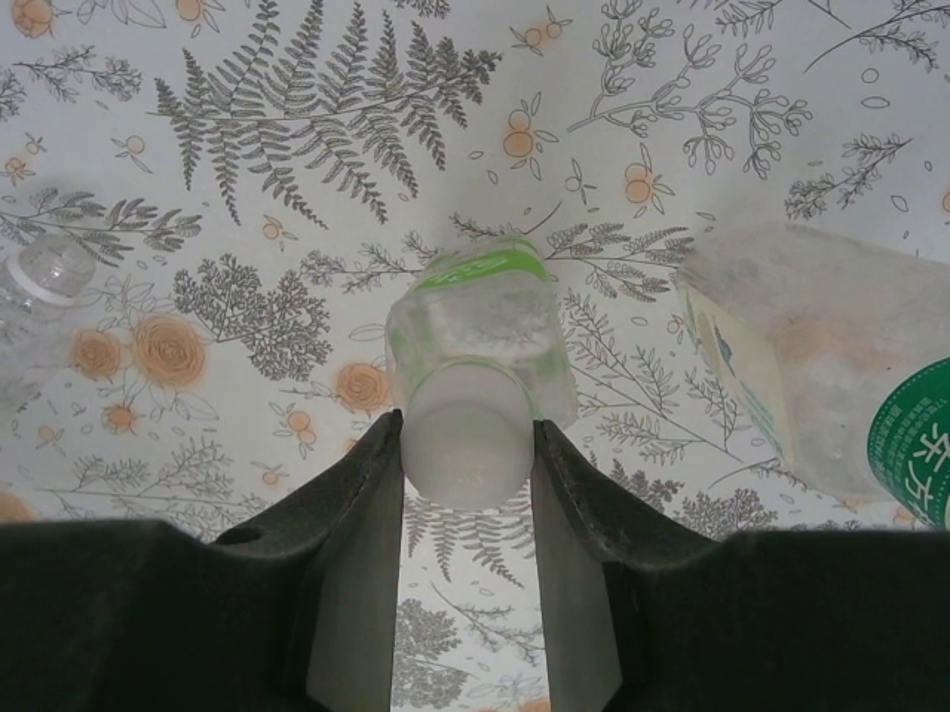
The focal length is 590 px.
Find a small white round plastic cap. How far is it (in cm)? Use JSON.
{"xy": [469, 423], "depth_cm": 13.2}
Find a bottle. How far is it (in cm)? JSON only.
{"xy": [45, 275], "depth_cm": 25.9}
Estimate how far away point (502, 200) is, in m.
0.270
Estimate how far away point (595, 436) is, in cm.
30.7
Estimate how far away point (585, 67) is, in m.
0.249
